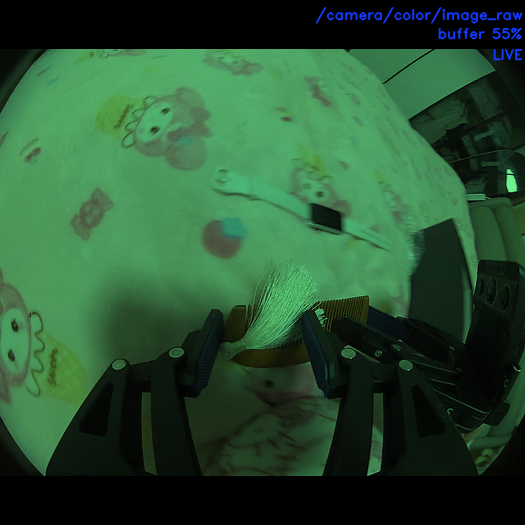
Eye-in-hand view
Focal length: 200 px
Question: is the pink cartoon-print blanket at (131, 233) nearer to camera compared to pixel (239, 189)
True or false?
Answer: true

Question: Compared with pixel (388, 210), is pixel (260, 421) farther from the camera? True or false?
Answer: false

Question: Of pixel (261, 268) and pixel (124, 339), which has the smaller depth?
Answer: pixel (124, 339)

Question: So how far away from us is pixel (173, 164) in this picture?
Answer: 118 mm

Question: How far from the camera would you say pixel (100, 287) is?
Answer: 89 mm

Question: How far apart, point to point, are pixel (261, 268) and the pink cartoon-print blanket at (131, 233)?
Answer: 89 mm

